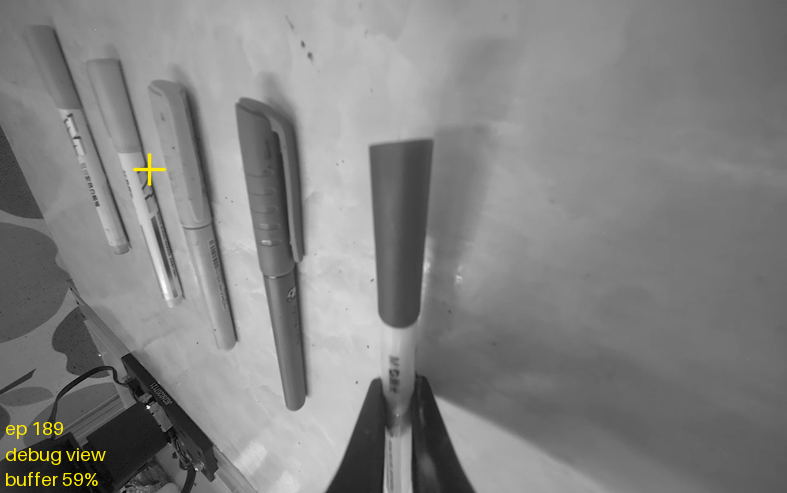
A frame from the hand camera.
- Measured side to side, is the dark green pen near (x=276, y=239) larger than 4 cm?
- no
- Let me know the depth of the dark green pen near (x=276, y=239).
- 10 cm
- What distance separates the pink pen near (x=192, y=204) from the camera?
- 12 cm
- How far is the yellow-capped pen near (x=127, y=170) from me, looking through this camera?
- 15 cm
